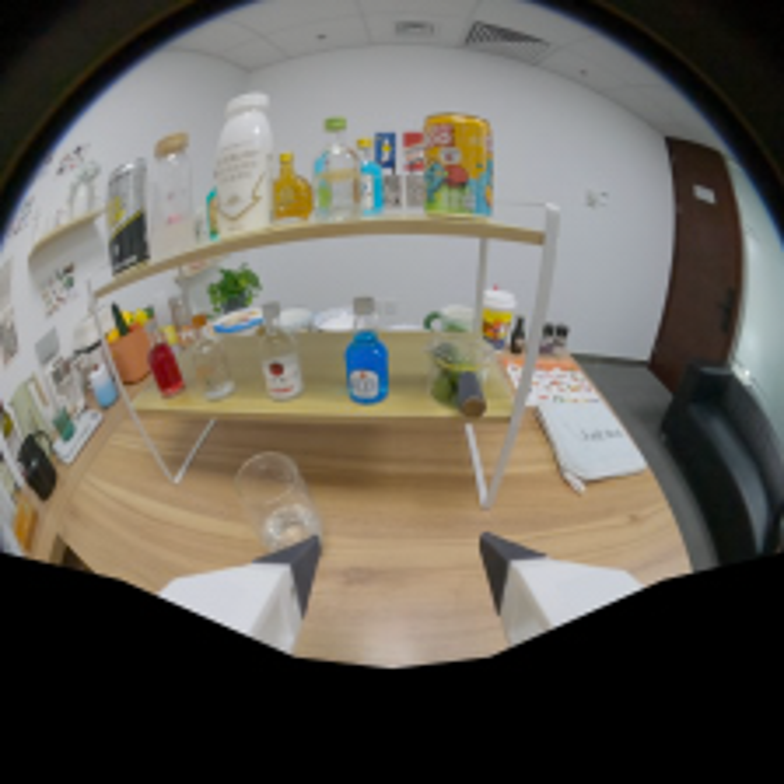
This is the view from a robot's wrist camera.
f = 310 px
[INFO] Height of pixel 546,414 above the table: 2.1cm
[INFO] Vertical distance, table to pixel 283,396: 16.6cm
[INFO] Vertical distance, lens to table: 33.8cm
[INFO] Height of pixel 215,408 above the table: 15.8cm
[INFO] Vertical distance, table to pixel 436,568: 0.0cm
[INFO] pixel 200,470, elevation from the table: 0.0cm
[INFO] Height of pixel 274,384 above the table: 18.1cm
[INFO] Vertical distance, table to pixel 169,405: 15.8cm
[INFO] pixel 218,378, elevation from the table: 18.5cm
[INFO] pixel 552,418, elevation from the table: 2.1cm
